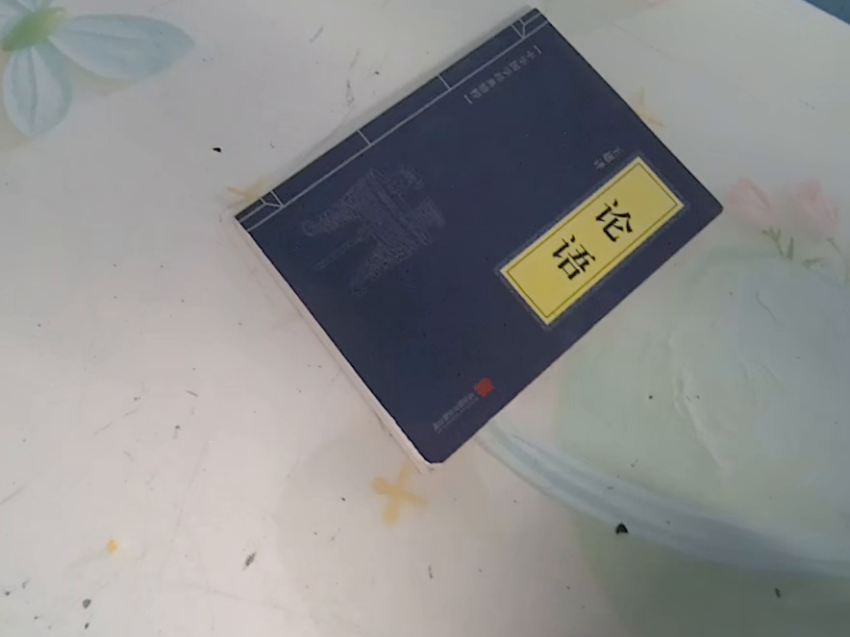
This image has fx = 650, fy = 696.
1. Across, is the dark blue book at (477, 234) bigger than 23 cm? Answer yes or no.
No.
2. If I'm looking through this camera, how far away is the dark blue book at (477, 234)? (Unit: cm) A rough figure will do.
28
